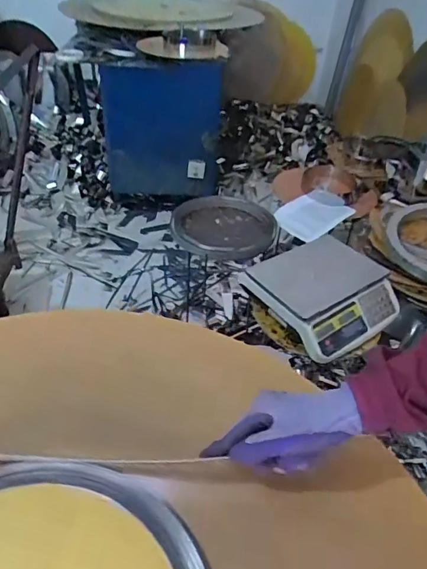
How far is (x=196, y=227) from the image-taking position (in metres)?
1.486

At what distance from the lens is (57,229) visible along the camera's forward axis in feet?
7.622

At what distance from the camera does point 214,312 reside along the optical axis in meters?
1.887

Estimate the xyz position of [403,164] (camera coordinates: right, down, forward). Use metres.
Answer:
(0.806, -0.512, 1.893)

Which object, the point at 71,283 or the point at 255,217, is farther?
the point at 71,283

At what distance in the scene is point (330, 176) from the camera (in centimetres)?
193.7

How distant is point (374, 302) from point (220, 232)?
22.06 inches

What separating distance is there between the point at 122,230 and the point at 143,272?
37.7 cm

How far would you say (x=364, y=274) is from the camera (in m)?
1.283

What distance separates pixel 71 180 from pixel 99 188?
27.6 centimetres

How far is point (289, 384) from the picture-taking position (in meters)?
0.579

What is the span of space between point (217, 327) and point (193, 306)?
15.7cm

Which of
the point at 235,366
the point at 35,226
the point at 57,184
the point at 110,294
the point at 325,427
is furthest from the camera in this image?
the point at 57,184

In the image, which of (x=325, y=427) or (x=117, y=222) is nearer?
(x=325, y=427)

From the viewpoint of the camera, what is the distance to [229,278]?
2.059 metres

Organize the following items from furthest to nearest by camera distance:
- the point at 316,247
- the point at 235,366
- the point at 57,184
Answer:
1. the point at 57,184
2. the point at 316,247
3. the point at 235,366

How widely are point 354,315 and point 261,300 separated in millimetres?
245

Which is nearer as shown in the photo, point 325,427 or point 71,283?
point 325,427

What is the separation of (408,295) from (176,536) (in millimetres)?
1119

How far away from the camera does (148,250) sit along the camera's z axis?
223.9 centimetres

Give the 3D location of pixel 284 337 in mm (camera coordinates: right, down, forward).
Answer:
(185, 139, 1165)

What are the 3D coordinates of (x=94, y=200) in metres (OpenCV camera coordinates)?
(-0.673, -0.475, 2.526)

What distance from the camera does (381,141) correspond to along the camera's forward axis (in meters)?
2.062
